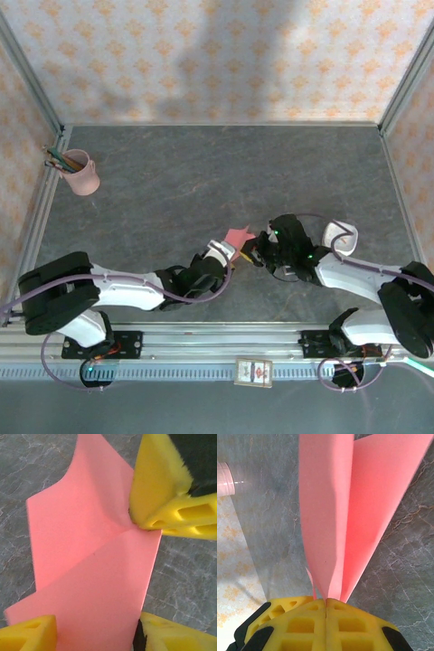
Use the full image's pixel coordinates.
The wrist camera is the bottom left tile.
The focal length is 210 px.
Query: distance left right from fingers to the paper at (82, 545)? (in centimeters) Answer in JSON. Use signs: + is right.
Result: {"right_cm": -0.8}
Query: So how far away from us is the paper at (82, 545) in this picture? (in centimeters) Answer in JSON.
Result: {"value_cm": 16.1}
